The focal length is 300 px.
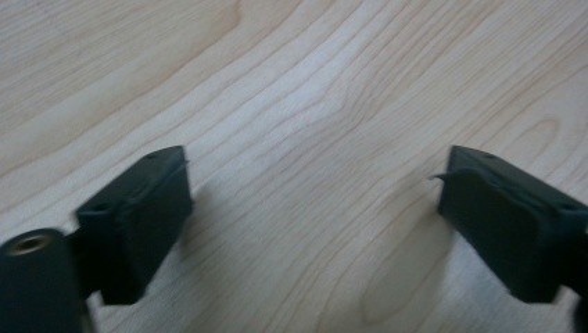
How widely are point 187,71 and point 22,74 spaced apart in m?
0.066

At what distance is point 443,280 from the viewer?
90 millimetres

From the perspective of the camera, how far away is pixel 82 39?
0.128 m

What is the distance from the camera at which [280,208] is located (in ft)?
0.324

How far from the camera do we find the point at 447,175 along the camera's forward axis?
8.5 cm

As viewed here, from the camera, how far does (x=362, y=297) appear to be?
8.8cm

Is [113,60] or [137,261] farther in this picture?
[113,60]

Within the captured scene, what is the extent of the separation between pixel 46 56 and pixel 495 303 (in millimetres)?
188

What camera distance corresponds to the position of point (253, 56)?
12.5cm

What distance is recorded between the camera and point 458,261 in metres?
0.092

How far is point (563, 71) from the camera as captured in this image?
0.123 meters

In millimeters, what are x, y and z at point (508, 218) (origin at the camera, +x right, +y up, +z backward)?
(46, -11, -65)

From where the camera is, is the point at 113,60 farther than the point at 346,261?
Yes

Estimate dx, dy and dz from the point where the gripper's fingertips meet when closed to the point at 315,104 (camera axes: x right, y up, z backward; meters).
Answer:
(-0.002, 0.026, -0.004)

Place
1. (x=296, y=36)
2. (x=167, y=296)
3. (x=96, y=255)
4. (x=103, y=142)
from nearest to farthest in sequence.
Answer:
(x=96, y=255) → (x=167, y=296) → (x=103, y=142) → (x=296, y=36)

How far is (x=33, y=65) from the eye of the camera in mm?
122

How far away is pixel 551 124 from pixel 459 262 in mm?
68

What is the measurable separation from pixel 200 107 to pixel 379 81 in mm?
71

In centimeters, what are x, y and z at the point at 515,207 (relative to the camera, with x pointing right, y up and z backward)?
(4.6, -0.9, -6.3)

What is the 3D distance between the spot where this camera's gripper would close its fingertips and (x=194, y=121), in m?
0.051

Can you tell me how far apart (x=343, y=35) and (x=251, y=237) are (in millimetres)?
94

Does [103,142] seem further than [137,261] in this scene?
Yes

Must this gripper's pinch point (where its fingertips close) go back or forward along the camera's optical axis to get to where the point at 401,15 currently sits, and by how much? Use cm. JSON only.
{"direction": "forward", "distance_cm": 2.4}

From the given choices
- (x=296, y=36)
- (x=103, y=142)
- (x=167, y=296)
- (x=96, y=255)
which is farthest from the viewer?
(x=296, y=36)

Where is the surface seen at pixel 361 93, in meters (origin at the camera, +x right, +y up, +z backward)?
(0.026, 0.029, -0.118)

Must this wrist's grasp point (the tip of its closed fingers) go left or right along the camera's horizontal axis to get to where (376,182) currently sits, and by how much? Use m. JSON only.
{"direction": "right", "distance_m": 0.018}

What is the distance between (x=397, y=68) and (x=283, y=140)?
0.057 m
